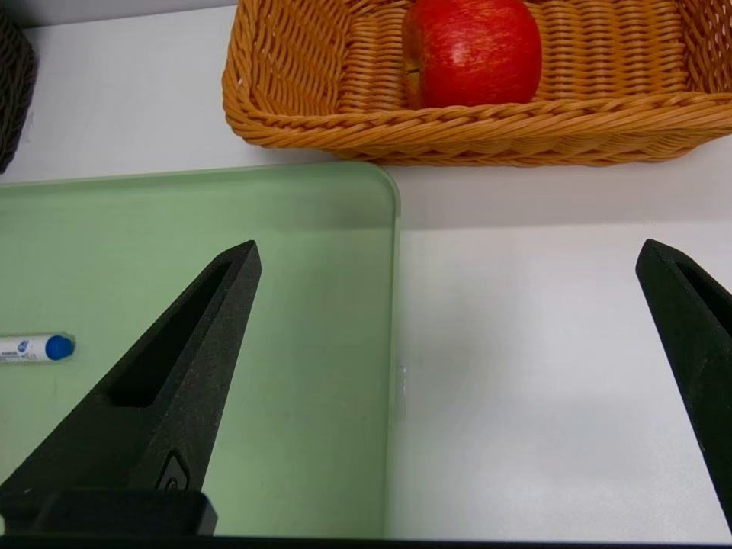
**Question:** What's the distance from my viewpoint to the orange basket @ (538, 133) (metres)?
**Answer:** approximately 0.221 m

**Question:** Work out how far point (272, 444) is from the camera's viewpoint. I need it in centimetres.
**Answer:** approximately 28.3 cm

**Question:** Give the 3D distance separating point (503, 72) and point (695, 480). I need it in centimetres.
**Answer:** approximately 22.5 cm

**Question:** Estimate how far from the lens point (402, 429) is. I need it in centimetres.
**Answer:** approximately 27.1 cm

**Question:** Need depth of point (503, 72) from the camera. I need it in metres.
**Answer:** approximately 0.247 m

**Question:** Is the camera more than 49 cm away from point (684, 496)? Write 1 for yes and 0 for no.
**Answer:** 0

